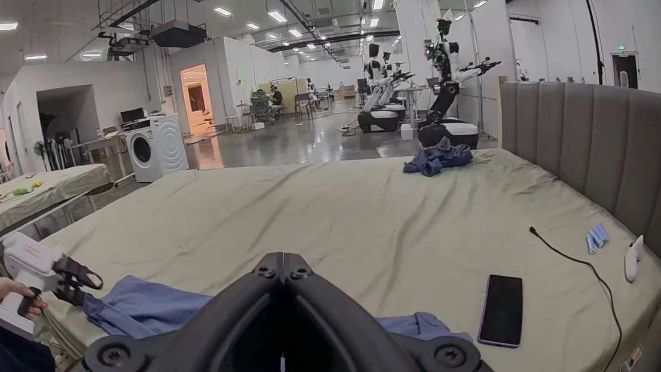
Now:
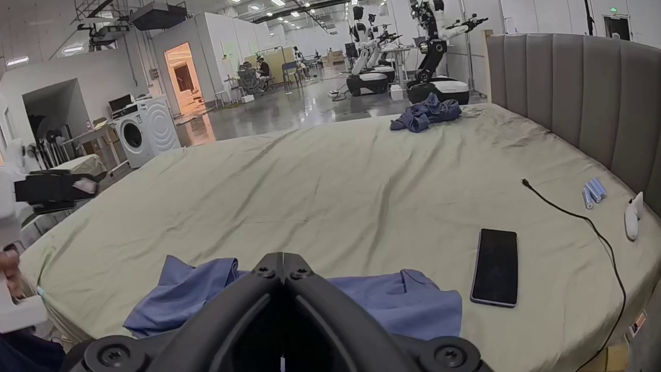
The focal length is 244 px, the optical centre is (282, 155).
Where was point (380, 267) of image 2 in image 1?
[394, 309]
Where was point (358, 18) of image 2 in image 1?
[373, 56]
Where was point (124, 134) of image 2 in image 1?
[133, 147]
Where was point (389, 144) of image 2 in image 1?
[402, 187]
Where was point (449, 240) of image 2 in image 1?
[460, 284]
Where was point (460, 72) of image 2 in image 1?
[470, 113]
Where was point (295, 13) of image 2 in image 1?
[310, 45]
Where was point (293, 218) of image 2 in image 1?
[308, 256]
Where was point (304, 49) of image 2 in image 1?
[317, 81]
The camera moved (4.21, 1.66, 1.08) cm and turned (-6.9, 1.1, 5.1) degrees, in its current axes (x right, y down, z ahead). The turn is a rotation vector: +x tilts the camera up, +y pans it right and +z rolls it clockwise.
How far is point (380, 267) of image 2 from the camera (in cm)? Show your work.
Same point in image 1: (394, 309)
Lens distortion: too large to triangulate
Depth by eye: about 34.7 cm
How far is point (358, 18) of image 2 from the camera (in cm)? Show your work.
Same point in image 1: (373, 56)
Lens distortion: too large to triangulate
Depth by eye: about 369.9 cm
